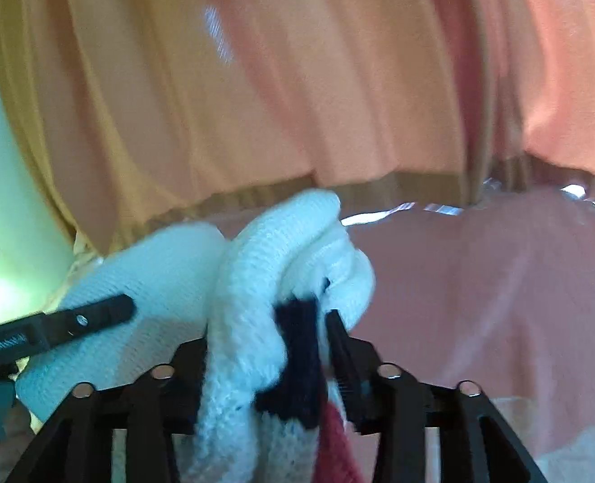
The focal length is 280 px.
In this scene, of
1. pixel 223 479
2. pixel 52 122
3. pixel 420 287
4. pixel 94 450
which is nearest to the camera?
pixel 94 450

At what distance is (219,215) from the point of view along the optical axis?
0.595 m

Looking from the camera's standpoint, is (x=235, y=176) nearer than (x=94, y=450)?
No

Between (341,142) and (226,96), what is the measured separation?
21.4cm

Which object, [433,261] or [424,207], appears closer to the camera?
[433,261]

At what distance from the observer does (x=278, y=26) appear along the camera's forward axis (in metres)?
0.299

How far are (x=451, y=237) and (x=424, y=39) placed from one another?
0.916 ft

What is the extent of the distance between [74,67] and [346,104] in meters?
0.566

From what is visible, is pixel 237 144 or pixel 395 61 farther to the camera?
pixel 237 144

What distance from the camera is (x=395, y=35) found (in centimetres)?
28.5

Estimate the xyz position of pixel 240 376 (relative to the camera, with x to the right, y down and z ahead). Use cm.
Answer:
(-1.9, 4.6, 8.5)

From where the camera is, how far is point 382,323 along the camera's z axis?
0.959ft

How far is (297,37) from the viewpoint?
30.5cm

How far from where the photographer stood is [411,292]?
312 millimetres

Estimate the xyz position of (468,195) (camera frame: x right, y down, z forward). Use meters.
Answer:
(0.297, -0.080, 0.411)

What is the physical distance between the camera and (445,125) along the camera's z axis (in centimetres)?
34.4

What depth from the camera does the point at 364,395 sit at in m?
0.072

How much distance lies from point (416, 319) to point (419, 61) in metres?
0.333

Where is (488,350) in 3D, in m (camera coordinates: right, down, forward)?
(0.200, 0.109, 0.221)

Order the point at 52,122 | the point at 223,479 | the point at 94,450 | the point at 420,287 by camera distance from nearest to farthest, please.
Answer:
the point at 94,450, the point at 223,479, the point at 420,287, the point at 52,122

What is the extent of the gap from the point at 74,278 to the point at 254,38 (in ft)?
2.431

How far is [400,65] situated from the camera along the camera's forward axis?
1.033ft

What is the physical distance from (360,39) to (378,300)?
35.4 centimetres
